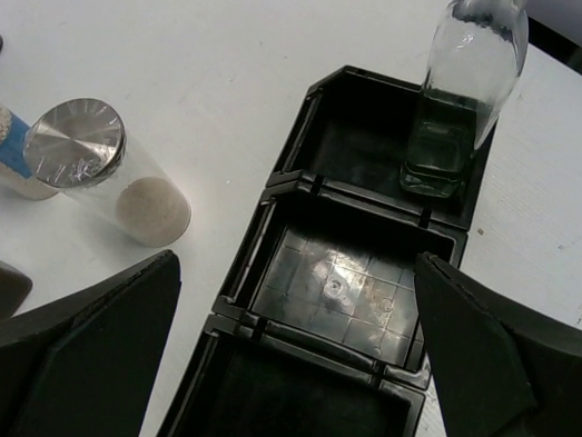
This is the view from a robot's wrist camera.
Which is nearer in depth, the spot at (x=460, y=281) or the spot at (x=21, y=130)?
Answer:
The spot at (x=460, y=281)
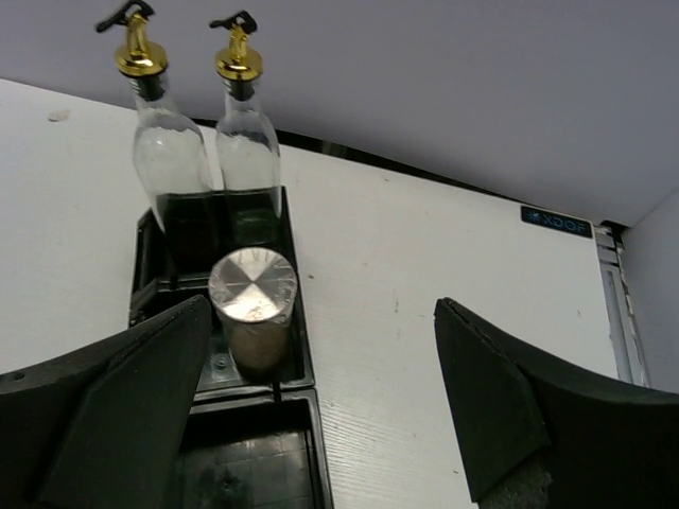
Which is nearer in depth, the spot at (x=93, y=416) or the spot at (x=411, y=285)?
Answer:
The spot at (x=93, y=416)
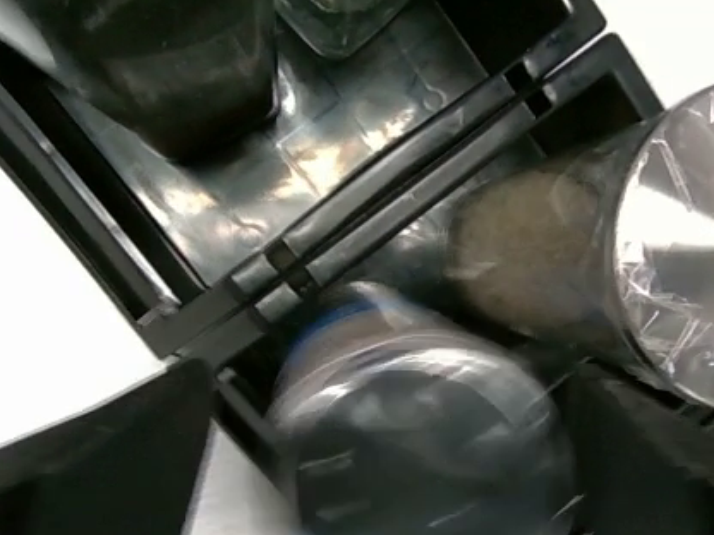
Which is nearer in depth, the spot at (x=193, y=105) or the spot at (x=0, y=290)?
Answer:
The spot at (x=193, y=105)
